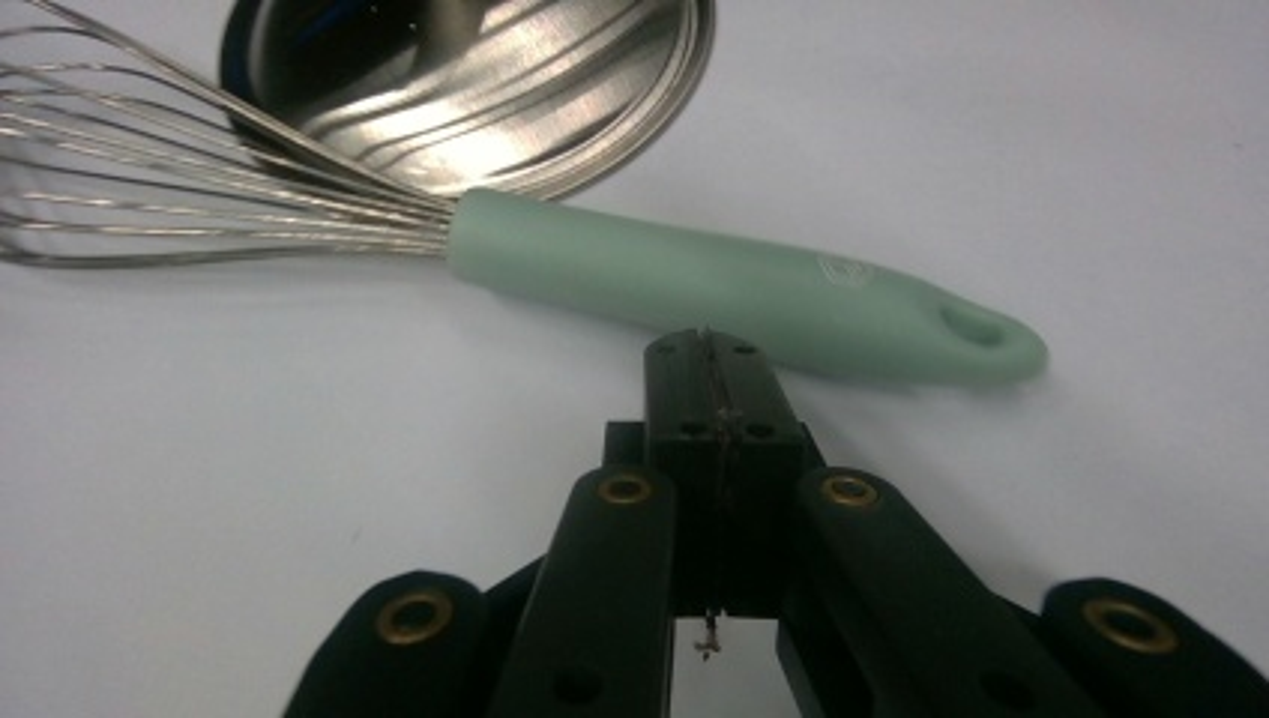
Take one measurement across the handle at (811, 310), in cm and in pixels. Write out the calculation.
True size ≈ 13.1 cm
Edge pixels: (452, 221), (1042, 368)
Size in the image = √((1042 - 452)² + (368 - 221)²) = 608 px
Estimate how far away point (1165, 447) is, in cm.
13.7
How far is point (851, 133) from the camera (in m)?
0.172
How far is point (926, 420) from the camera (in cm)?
14.2
